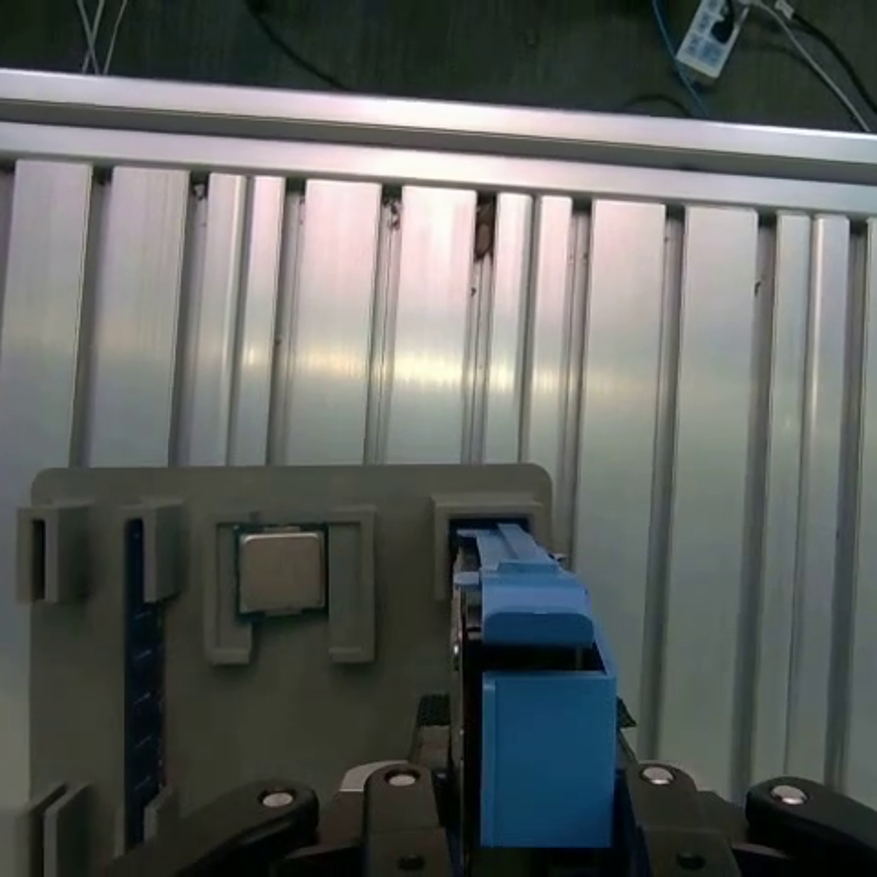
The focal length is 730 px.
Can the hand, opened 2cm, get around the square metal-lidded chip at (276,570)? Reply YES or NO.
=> NO
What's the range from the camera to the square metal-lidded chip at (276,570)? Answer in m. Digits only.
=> 0.277
